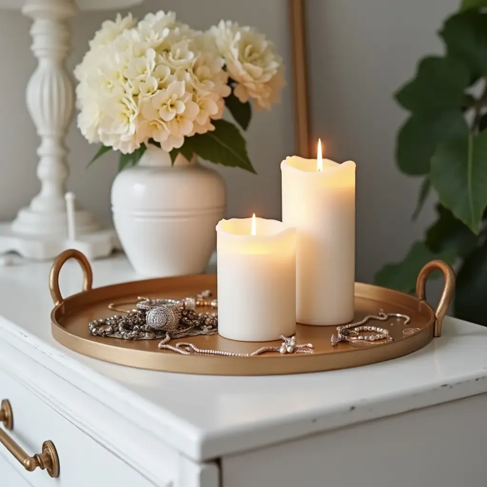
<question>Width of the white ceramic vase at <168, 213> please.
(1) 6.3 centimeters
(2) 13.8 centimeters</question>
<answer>(2) 13.8 centimeters</answer>
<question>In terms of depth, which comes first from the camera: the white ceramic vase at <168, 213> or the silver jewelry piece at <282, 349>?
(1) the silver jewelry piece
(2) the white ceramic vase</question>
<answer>(1) the silver jewelry piece</answer>
